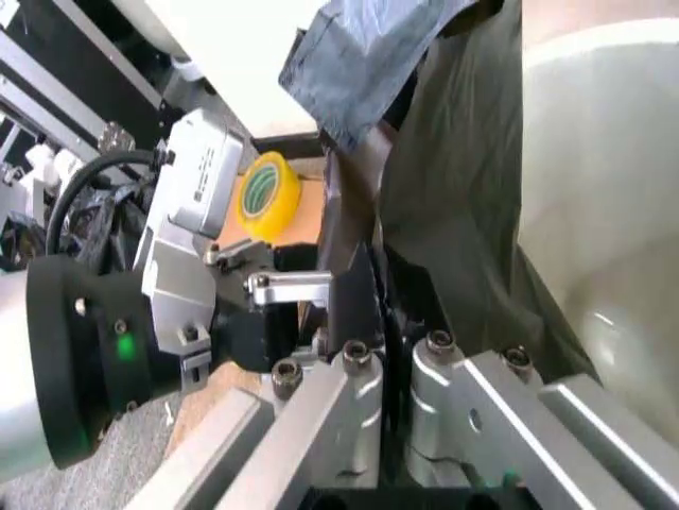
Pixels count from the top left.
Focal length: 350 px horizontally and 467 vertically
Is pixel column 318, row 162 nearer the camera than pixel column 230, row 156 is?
no
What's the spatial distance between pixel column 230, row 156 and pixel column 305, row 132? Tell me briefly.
Around 557 mm.
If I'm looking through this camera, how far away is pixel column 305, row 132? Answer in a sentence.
The depth is 699 mm.
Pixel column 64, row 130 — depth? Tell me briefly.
About 876 mm from the camera.
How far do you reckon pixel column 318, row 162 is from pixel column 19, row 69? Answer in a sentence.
I get 733 mm.
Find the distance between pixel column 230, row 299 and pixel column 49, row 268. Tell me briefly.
Approximately 72 mm.
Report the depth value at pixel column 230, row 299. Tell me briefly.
Close to 161 mm.
